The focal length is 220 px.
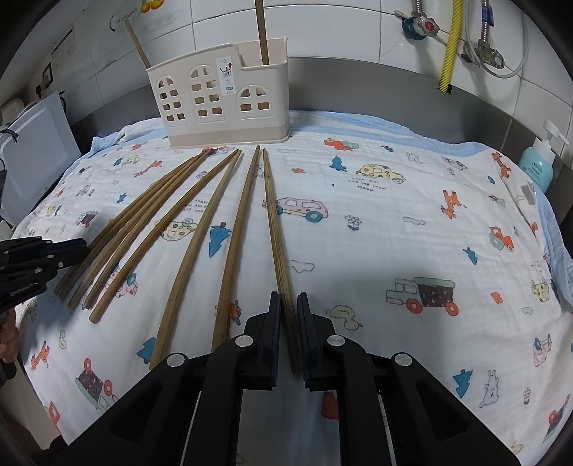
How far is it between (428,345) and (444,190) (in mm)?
177

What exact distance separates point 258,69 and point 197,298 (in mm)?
243

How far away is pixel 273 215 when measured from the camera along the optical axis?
175mm

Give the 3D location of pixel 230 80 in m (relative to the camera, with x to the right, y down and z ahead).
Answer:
(-0.066, -0.193, 0.203)

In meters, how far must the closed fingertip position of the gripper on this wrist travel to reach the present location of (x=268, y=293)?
0.01

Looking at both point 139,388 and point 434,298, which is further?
point 434,298

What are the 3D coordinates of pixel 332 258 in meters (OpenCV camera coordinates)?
(0.032, 0.010, 0.149)

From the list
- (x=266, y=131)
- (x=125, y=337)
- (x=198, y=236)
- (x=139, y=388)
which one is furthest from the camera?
(x=266, y=131)

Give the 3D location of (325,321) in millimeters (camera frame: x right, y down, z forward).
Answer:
(17, 33, 90)

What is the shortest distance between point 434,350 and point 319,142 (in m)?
0.26

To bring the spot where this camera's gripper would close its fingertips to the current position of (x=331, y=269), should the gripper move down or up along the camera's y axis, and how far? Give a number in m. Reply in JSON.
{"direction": "up", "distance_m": 0.019}

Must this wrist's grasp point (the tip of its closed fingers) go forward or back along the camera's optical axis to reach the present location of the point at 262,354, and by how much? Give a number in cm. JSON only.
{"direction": "back", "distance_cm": 5.9}

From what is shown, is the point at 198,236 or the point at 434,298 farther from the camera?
the point at 198,236

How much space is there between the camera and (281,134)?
0.27 metres

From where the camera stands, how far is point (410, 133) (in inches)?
11.80

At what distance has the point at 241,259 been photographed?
0.15m

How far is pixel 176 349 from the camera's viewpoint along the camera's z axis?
0.11 m

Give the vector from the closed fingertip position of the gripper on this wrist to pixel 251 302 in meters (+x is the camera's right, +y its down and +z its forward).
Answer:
(-0.022, -0.001, 0.002)

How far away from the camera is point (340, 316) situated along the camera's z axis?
123 millimetres

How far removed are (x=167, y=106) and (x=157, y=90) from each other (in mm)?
32

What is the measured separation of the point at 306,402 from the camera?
92 millimetres

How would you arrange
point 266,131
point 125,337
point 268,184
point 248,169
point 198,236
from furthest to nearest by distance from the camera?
point 266,131 > point 248,169 > point 268,184 > point 198,236 > point 125,337

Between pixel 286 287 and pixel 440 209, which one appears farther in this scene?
pixel 440 209

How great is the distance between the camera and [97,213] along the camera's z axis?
0.677ft

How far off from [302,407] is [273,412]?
0.01 metres

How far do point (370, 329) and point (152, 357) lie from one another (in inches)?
5.28

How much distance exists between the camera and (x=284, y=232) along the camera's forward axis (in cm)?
16.7
